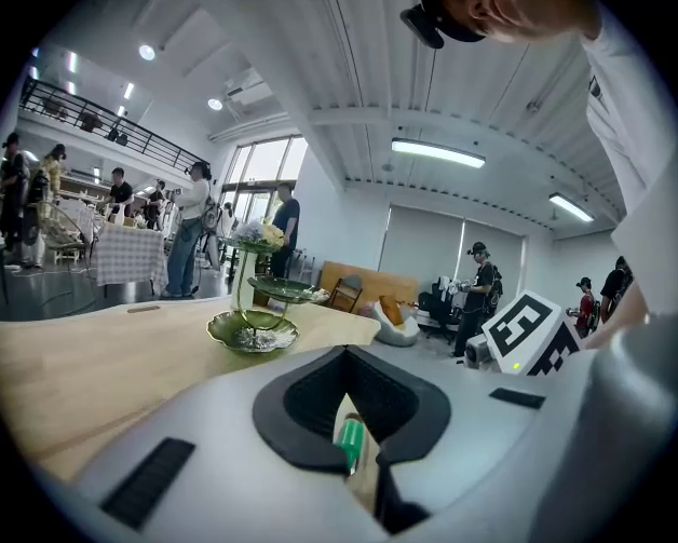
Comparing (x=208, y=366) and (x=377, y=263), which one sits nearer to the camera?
(x=208, y=366)

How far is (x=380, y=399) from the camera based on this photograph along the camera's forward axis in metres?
0.068

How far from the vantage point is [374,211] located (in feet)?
11.113

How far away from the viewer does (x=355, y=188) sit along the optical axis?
3.425m

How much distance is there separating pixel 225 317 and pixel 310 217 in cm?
350.4

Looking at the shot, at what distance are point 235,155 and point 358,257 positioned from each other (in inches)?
216.87

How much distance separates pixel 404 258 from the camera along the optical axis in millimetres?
3394

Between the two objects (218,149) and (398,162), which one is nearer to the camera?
(398,162)

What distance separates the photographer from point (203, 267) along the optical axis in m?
3.109

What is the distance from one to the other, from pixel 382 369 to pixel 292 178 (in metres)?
4.693

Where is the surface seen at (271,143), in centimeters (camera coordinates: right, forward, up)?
(-209.8, 404.4, 396.3)

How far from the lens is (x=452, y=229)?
10.432ft

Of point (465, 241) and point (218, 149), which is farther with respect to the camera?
point (218, 149)

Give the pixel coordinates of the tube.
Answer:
(349,438)

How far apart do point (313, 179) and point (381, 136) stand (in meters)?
2.133

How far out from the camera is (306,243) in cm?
363.6

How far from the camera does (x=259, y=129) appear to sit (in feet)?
12.054

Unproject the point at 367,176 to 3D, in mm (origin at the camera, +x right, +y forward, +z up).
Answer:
(597, 3101, 1996)
